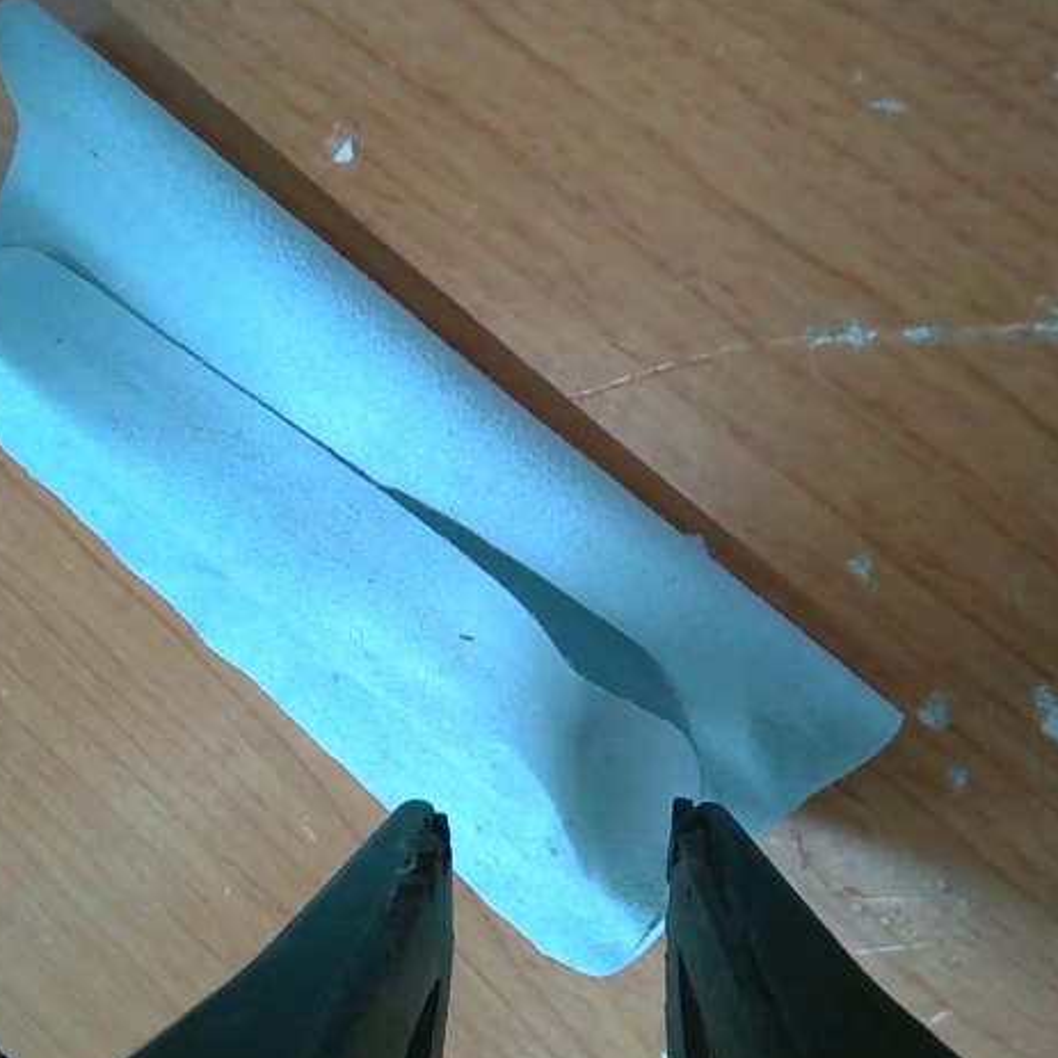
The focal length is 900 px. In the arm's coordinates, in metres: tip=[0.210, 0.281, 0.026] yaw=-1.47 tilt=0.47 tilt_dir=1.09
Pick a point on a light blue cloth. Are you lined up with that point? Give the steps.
Light blue cloth: at (487, 629)
Where the gripper would land: (597, 794)
Offset right in the image ≈ -0.014 m
Offset up in the image ≈ 0.019 m
Image right, in the arm's axes = (cos(yaw), sin(yaw)) = (cos(-1.47), sin(-1.47)) = (0.101, -0.995)
Image up, in the arm's axes = (-sin(yaw), cos(yaw)) = (0.995, 0.101)
Move = offset right × image right + offset up × image up = -0.014 × (0.101, -0.995) + 0.019 × (0.995, 0.101) = (0.017, 0.016) m
Goal = tip + move = (0.210, 0.281) + (0.017, 0.016) = (0.227, 0.297) m
Distance to move = √(0.017² + 0.016²) = 0.023 m
Lined up (within 0.02 m)? 0.023 ≥ 0.02, so no
